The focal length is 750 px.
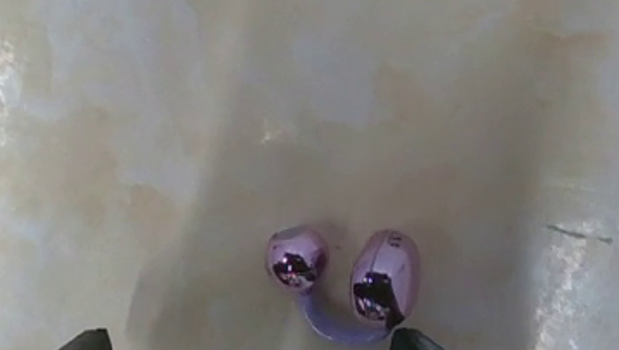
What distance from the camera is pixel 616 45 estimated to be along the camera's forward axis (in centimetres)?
14.0

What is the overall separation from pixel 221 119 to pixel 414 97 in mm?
38

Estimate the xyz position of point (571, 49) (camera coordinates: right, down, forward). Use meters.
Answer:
(0.048, -0.023, 0.141)

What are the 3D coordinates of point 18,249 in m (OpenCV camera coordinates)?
(-0.064, 0.016, 0.160)

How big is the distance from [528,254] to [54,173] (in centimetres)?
9.9

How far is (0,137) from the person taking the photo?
0.158 metres

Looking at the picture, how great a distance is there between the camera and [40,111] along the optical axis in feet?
0.511

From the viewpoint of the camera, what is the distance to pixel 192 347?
157 millimetres

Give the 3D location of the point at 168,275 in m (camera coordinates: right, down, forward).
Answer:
(-0.030, 0.021, 0.156)

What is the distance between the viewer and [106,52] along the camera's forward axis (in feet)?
0.501

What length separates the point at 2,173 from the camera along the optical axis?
15.9cm

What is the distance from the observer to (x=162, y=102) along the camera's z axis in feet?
0.499

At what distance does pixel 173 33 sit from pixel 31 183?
1.76 inches

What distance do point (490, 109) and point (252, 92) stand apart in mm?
46

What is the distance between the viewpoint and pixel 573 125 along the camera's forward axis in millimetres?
142

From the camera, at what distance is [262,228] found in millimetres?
152

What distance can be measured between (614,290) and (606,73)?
0.041m

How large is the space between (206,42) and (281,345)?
6.4cm
